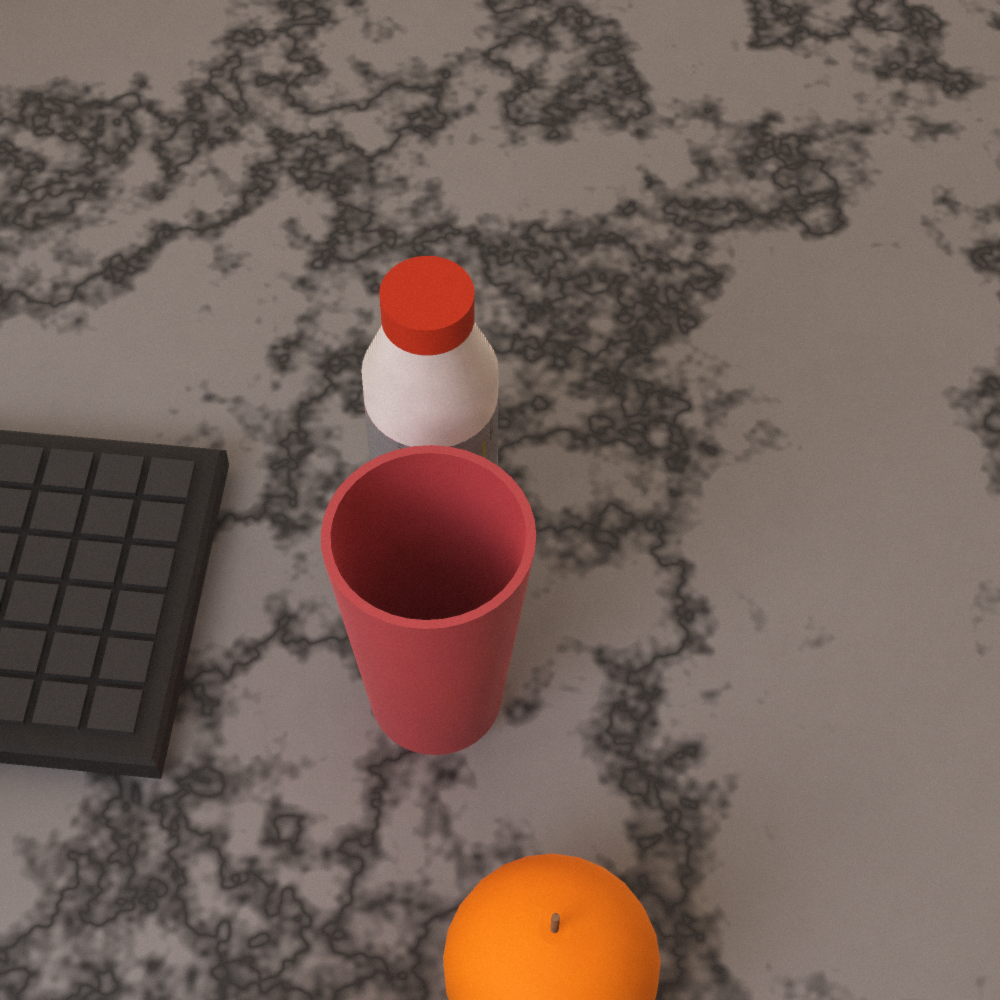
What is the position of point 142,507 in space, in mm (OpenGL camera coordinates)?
(-130, -3, -696)

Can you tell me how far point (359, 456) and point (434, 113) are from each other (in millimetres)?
180

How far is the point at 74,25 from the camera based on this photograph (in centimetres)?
85.3

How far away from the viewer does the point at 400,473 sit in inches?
23.80

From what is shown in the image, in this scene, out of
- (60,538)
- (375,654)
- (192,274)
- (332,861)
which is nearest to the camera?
(375,654)

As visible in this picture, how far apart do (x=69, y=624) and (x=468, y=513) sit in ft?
0.507

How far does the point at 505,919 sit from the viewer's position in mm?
569

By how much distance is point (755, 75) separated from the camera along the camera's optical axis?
0.839 m

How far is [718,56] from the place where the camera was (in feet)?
2.772

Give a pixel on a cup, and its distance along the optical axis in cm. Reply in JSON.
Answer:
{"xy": [430, 566], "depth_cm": 64.6}

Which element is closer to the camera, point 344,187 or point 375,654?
point 375,654

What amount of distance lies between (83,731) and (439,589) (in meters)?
0.130

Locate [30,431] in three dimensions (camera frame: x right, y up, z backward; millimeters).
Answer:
(-180, 26, -734)

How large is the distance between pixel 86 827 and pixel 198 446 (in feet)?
0.518

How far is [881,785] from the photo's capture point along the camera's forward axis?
2.156 ft

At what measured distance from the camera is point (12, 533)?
693mm

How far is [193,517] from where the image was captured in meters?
0.697

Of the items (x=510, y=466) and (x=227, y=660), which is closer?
(x=227, y=660)
